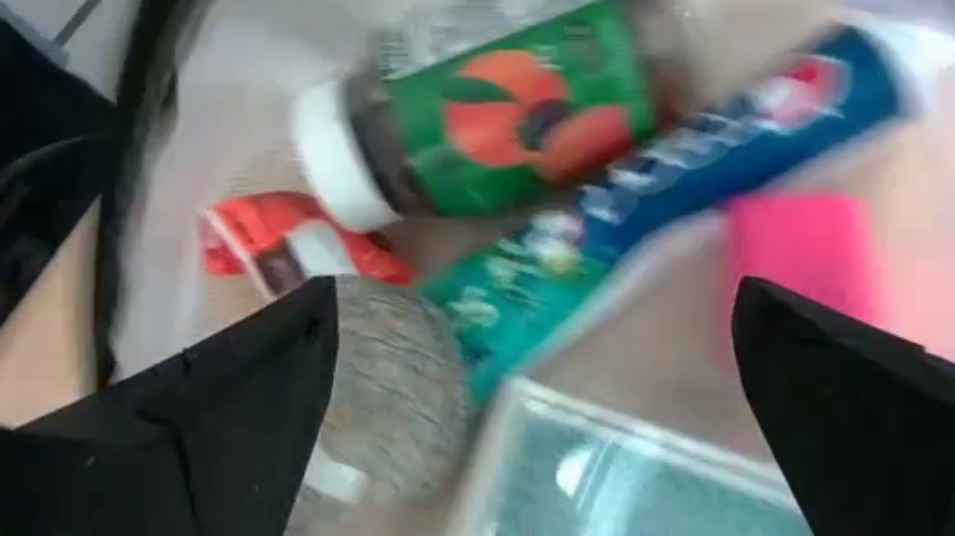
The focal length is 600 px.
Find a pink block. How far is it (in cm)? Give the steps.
Location: (802, 261)
Opposite edges: (734, 263), (872, 256)
Apparent span = sqrt((872 - 734)^2 + (263 - 256)^2) = 138 px
Real span ≈ 3.9 cm
Distance = focal length * real span / apparent span = 600 * 3.9 / 138 = 17.0 cm
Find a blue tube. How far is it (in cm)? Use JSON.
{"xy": [713, 144], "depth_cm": 17.4}
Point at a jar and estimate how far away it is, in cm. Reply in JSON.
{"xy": [496, 110], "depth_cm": 17.6}
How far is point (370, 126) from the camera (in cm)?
18.4
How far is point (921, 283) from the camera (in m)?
0.168
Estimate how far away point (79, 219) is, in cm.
27.0
